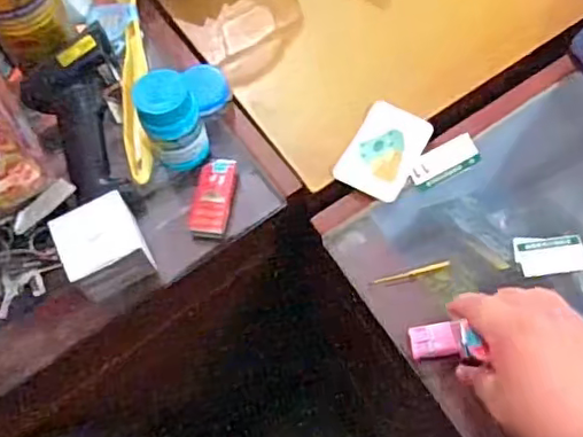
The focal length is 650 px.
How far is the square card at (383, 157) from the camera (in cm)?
57.2
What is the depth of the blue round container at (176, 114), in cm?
55.5
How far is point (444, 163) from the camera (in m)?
0.573
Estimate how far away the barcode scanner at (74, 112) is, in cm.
57.0
